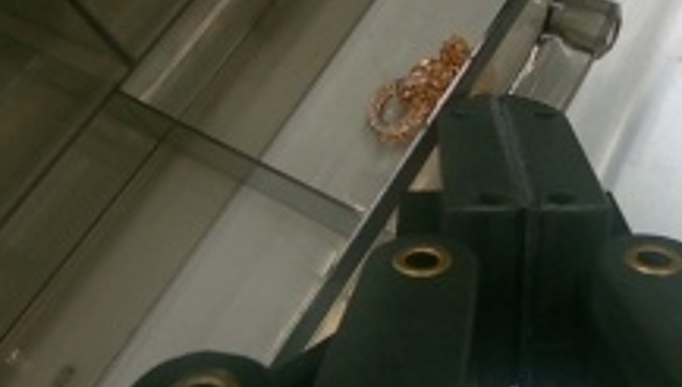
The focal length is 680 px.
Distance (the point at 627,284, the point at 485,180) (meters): 0.02
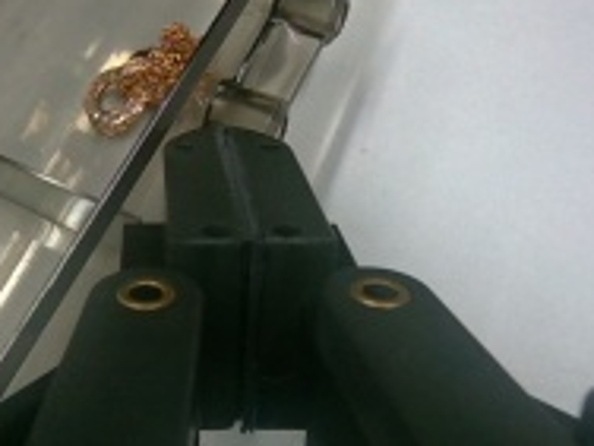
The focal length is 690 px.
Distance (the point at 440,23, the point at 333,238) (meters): 0.08
